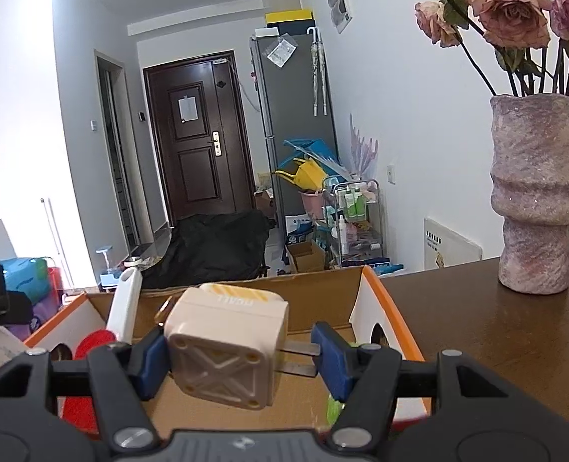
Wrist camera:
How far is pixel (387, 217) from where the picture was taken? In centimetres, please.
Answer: 188.5cm
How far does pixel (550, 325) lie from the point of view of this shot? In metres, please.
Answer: 0.320m
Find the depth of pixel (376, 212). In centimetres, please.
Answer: 197.1cm
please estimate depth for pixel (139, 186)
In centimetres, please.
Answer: 374.8cm
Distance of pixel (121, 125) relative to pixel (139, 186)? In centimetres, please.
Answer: 72.2cm
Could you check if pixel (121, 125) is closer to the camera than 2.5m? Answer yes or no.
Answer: no
